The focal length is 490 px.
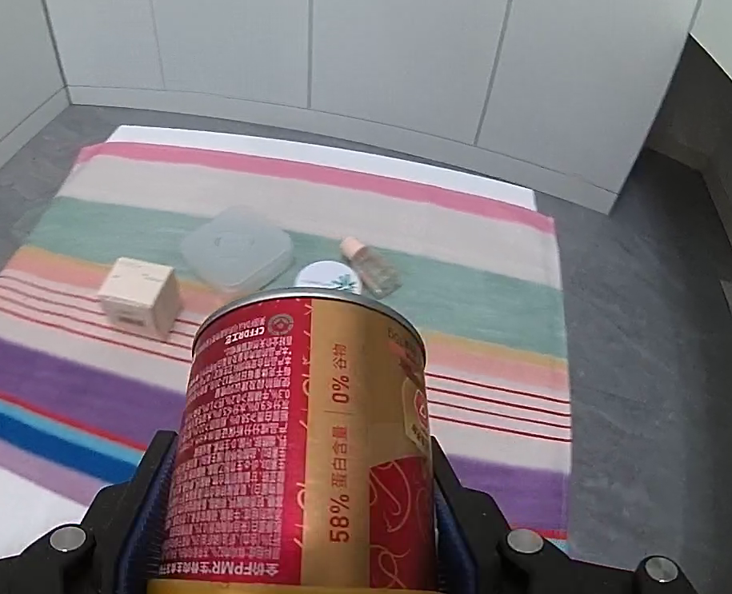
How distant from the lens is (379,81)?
3.947ft

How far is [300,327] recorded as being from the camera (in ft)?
0.287

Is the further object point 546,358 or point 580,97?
point 580,97

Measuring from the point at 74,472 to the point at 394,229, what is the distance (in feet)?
1.218

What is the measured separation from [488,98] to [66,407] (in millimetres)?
1162

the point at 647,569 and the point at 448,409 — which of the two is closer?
the point at 647,569

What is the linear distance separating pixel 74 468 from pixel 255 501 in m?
0.323

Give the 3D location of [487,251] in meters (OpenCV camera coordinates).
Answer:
(0.126, -0.047, 0.497)

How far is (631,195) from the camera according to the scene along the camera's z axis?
142.1cm

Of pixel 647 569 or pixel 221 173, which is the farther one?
pixel 221 173

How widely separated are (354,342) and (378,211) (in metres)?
0.436

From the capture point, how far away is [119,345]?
1.237ft

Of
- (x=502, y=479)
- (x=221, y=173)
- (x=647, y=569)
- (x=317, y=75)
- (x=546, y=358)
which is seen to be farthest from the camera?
(x=317, y=75)

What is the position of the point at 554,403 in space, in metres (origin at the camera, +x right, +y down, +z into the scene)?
(0.164, 0.088, 0.396)

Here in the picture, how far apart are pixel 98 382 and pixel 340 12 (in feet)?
3.504

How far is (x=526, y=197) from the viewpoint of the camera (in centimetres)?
56.4

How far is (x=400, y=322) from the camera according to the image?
0.100m

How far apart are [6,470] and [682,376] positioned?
1273 millimetres

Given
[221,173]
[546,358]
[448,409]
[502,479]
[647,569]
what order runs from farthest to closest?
[221,173] → [546,358] → [448,409] → [502,479] → [647,569]

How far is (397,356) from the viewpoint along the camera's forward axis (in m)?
0.093

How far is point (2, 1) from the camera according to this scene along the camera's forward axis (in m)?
0.953

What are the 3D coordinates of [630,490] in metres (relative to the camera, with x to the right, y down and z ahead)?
(0.536, 0.366, 0.820)

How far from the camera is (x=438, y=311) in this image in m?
0.440
